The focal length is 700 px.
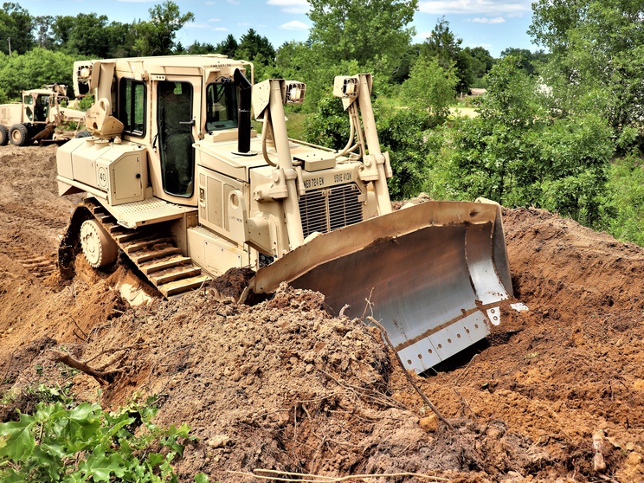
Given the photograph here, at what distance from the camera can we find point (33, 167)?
1958 centimetres

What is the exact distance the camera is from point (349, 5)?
3224 centimetres

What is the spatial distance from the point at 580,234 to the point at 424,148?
6.16m

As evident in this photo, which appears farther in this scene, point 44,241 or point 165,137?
point 44,241

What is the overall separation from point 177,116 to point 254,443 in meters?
5.01

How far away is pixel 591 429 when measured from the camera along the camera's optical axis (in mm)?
4948

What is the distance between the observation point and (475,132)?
1348cm

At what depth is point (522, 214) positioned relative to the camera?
427 inches

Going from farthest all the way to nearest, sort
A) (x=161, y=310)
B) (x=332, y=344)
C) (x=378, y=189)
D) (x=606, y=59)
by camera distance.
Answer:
(x=606, y=59) > (x=378, y=189) > (x=161, y=310) > (x=332, y=344)

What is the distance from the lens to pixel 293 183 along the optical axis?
7120 mm

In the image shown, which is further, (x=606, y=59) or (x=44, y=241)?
(x=606, y=59)

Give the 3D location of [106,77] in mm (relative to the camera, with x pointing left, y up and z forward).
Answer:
(2742, 2090, 8880)

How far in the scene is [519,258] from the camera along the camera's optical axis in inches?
360

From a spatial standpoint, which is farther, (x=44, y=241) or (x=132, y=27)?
(x=132, y=27)

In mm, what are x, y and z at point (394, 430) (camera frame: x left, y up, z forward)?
(-476, -1248, 4592)

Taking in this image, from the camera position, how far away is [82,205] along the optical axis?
9.25m

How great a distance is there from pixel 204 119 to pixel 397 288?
10.2 ft

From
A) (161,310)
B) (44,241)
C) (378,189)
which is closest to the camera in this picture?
(161,310)

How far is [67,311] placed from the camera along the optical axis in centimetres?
843

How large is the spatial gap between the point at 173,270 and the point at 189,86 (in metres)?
2.16

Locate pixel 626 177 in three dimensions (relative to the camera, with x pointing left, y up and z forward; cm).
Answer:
(-557, 116, 1297)

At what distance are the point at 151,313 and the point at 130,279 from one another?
212cm

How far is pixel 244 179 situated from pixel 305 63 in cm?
1769
